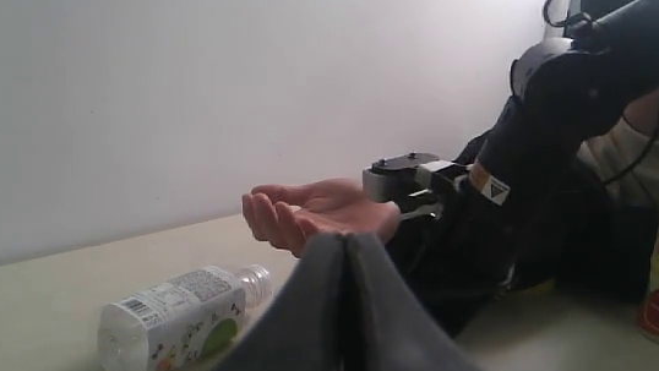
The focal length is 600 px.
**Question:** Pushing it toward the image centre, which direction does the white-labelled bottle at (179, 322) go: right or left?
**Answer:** right

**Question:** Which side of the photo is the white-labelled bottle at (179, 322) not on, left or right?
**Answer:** right

